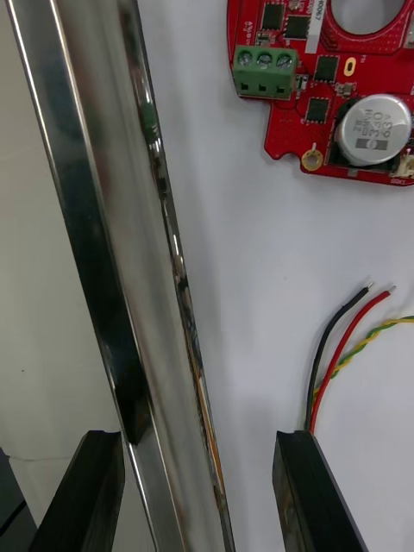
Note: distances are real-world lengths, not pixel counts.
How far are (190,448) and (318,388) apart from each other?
52 millimetres

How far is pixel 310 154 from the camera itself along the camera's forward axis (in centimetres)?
9.9

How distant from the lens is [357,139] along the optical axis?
0.08 metres

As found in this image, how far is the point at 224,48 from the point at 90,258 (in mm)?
71

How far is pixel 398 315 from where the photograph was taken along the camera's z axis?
4.57 inches

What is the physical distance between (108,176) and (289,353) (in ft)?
0.28

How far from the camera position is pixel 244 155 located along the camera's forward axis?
0.10 metres

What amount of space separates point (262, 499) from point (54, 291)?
0.407 ft

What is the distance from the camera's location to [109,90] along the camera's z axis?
0.266 feet

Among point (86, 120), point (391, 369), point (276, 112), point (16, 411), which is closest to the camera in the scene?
point (86, 120)

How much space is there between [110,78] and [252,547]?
0.637 ft

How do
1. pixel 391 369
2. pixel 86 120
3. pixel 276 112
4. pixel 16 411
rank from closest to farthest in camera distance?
pixel 86 120, pixel 276 112, pixel 391 369, pixel 16 411

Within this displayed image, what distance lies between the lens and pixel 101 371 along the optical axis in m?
0.14

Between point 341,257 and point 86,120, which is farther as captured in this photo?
point 341,257

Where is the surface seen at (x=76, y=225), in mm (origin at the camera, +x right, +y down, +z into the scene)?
(-30, -12, 82)

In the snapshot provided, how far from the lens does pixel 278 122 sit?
98 millimetres

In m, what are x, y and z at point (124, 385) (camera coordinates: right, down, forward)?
(-0.021, 0.030, 0.095)

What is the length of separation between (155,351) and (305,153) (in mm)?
72

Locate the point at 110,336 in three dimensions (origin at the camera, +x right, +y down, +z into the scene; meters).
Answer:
(-0.024, 0.016, 0.090)

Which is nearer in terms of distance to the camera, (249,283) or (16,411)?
(249,283)

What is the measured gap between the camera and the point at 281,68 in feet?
0.27

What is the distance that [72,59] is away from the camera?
0.07 m

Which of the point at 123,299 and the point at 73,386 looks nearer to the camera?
the point at 123,299
